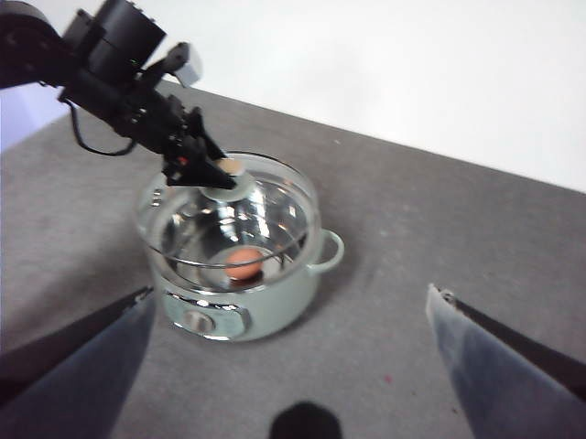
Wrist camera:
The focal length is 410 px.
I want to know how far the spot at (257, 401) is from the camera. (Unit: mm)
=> 537
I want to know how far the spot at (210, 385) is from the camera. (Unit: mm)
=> 551
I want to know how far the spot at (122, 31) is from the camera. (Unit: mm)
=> 393
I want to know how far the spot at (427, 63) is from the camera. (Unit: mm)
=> 795
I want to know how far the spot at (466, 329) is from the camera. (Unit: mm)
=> 110
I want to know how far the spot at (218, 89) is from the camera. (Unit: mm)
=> 1062
